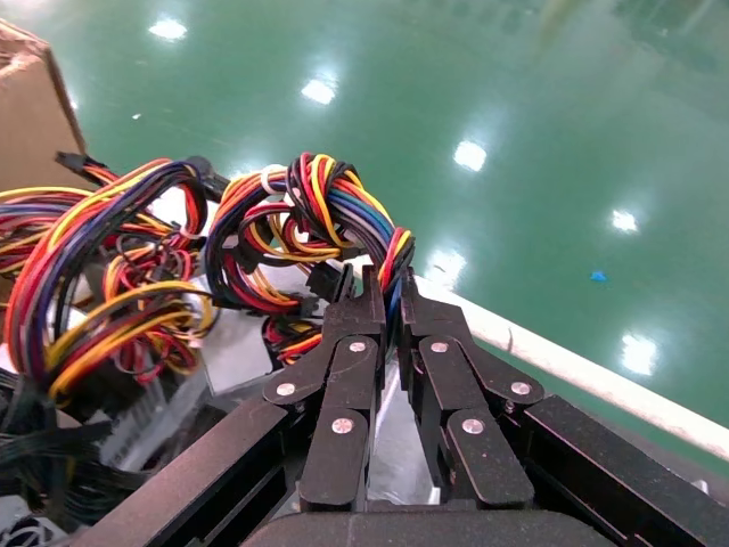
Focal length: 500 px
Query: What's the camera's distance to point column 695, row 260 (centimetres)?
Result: ~223.0 centimetres
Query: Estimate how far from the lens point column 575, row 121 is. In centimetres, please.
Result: ~268.0 centimetres
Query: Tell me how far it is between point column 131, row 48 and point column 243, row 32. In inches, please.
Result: ~20.4 inches
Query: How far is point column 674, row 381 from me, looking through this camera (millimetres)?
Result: ~1747 millimetres
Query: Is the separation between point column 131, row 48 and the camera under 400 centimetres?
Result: Yes
